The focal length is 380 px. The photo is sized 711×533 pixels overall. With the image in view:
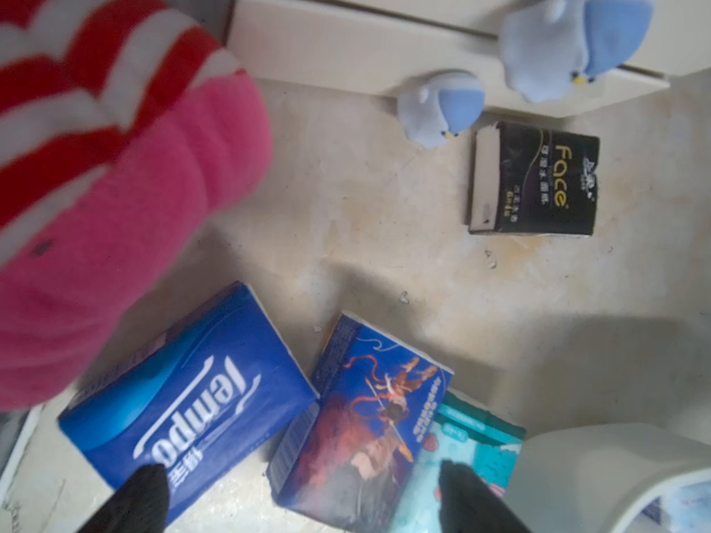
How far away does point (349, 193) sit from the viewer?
0.174m

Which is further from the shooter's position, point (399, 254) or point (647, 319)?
point (647, 319)

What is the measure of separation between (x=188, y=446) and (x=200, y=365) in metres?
0.026

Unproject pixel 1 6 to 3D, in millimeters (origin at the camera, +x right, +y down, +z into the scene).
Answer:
(-65, -45, 63)

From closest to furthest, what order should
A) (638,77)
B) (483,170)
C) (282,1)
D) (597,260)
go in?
(282,1) < (638,77) < (483,170) < (597,260)

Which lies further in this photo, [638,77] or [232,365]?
[638,77]

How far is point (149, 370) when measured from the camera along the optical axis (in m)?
0.119

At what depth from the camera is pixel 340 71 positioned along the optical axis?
0.142 metres

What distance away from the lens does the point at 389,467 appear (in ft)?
0.518

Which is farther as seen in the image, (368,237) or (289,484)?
(368,237)

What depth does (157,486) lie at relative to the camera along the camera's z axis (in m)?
0.084

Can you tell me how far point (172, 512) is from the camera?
0.410 ft

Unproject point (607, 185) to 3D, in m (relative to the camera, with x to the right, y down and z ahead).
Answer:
(0.145, -0.045, 0.242)

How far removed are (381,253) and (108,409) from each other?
12.3 cm

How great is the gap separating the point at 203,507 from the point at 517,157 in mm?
199

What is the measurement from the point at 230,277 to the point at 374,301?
0.068 metres

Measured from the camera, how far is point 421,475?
16.8cm

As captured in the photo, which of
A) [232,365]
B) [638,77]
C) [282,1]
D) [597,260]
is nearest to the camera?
[282,1]

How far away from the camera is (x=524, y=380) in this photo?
229 millimetres

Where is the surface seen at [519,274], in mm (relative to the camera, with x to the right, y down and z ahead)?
(88, 4, 221)

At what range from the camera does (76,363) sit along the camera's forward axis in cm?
7.7

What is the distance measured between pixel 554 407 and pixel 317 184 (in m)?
0.188

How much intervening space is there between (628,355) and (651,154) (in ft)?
0.384
